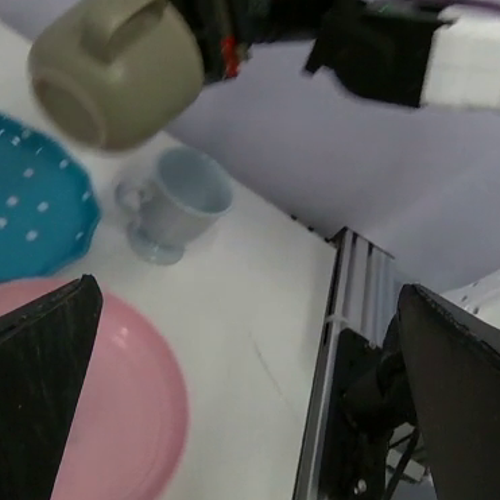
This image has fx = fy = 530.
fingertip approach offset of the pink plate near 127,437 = 52 mm.
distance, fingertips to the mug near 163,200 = 337 mm.
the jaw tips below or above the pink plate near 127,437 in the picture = Above.
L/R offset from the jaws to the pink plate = 103 mm left.
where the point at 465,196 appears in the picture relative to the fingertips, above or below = Above.
